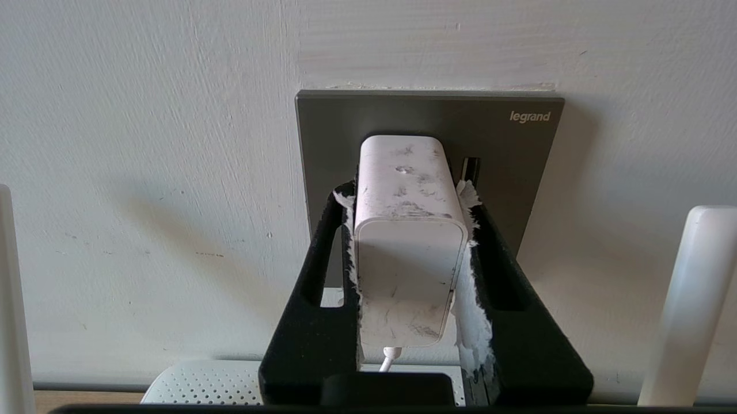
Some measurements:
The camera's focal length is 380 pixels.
Prompt: how far is it the adapter at (410, 253) to pixel (421, 332)
Report lengths in inches.
Response: about 1.3 inches

Prompt: Camera distance of the adapter at (410, 253), in inches?
Response: about 4.0 inches

Prompt: Less than 10 inches between the lens and the wall socket at (518, 149)?
Response: yes

